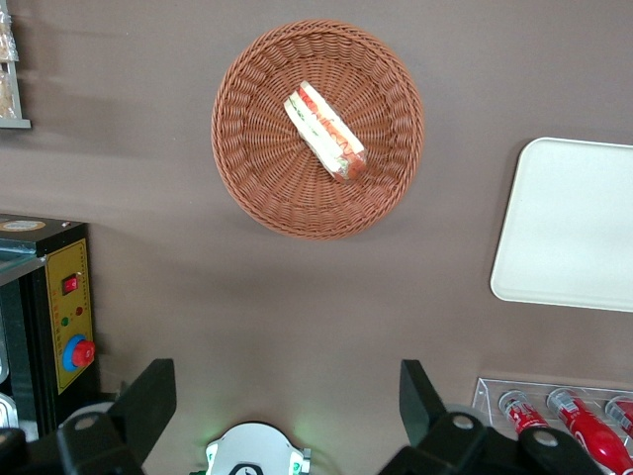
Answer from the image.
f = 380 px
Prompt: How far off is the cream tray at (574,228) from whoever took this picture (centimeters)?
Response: Estimated at 61 cm.

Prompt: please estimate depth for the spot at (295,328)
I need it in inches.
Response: The camera is 27 in from the spot at (295,328).

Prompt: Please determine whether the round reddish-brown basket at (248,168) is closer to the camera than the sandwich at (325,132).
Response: Nope

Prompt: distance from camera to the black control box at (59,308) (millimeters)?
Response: 576 mm, roughly.

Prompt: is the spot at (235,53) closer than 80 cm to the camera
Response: Yep

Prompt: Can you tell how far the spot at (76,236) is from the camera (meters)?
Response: 0.61 m or so.

